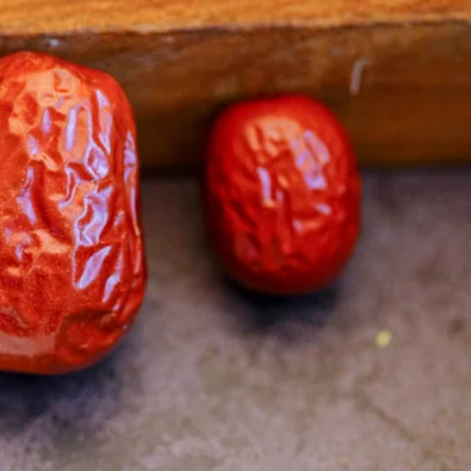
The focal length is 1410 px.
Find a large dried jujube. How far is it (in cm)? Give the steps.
Pixel: (37, 220)
Edges: (25, 372), (48, 55)
Apparent size = √((48 - 25)² + (372 - 55)²) = 318 px
True size ≈ 4.3 cm
Depth = focal length · true size / apparent size = 1410 · 4.3 / 318 = 19.1 cm
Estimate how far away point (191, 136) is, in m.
0.224
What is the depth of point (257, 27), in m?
0.205
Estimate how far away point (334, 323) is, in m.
0.213
